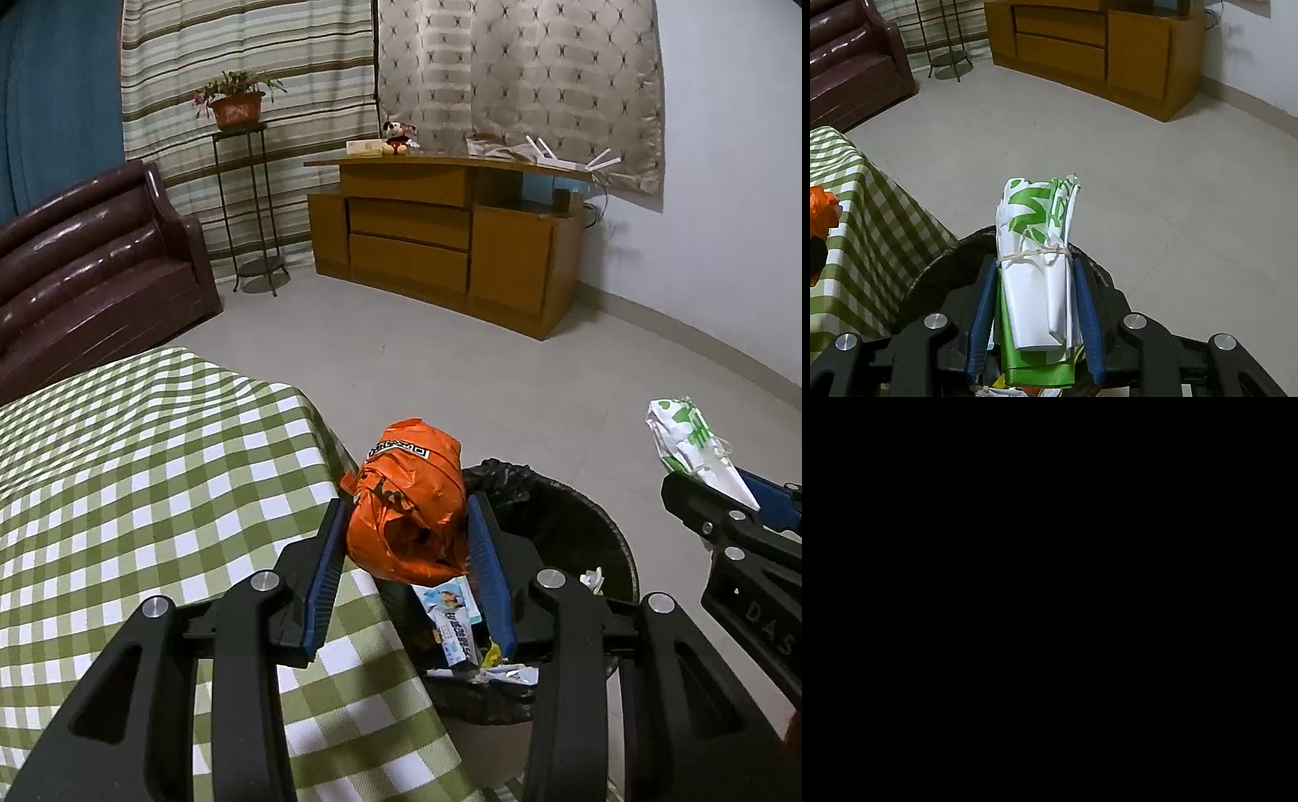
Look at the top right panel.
Estimate the distance that separates the rolled white-and-green bag at [1038, 247] and the surface at [1063, 3]. Answer in a sentence.
=> The 3D distance between the rolled white-and-green bag at [1038, 247] and the surface at [1063, 3] comes to 55.8 in.
Quick one: depth of the bin at [939, 271]? Answer in a sentence.
=> The estimated depth of the bin at [939, 271] from the camera is 11.5 in.
How far into the scene is the rolled white-and-green bag at [1038, 247], counting from the camera? Answer in a sentence.
=> The range from the camera to the rolled white-and-green bag at [1038, 247] is 4.0 in.
Distance of the surface at [923, 90] from the lens? Answer in a sentence.
=> The surface at [923, 90] appears at a camera distance of 67.6 in.
Which is further into the scene, the surface at [1260, 19] or the surface at [1179, 265]? Answer in a sentence.
=> Of the surface at [1260, 19] and the surface at [1179, 265], the more distant from the viewpoint is the surface at [1260, 19].
distance camera the surface at [1063, 3]
Answer in a sentence.
=> Measured from the camera, the surface at [1063, 3] is 46.5 in away.
Give the depth of the surface at [815, 316] relative to the camera. Answer in a sentence.
=> The surface at [815, 316] appears at a camera distance of 5.2 in.
